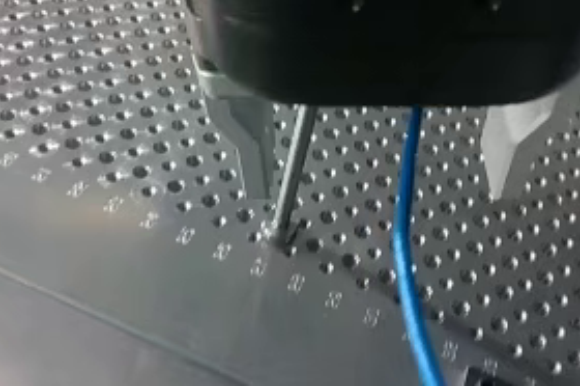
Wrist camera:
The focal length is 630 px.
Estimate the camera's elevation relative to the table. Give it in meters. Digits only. 0.266
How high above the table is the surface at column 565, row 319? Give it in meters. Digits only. 0.000
